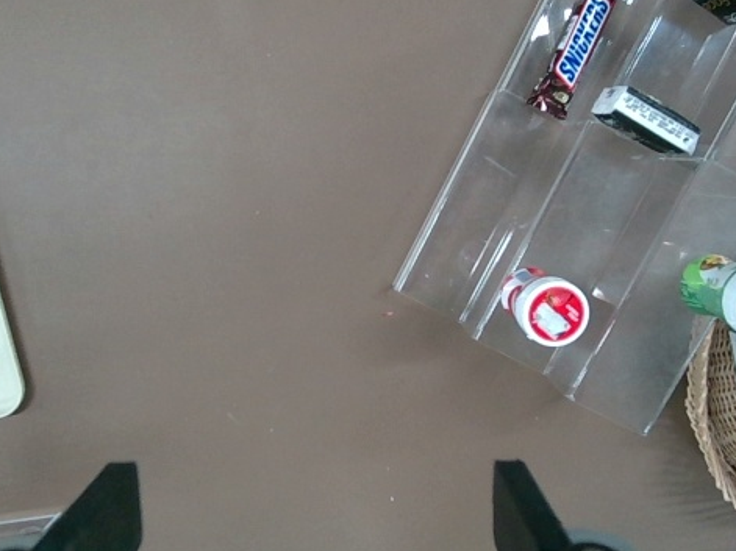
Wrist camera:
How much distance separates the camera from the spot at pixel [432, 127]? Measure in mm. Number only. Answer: 608
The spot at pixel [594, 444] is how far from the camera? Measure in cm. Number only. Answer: 67.6
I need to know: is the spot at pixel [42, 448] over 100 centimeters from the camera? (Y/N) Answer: N
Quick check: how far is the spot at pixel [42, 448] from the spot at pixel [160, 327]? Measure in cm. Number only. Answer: 18.1
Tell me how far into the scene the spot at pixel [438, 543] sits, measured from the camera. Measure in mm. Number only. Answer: 686
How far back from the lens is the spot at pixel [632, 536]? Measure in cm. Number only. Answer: 69.7
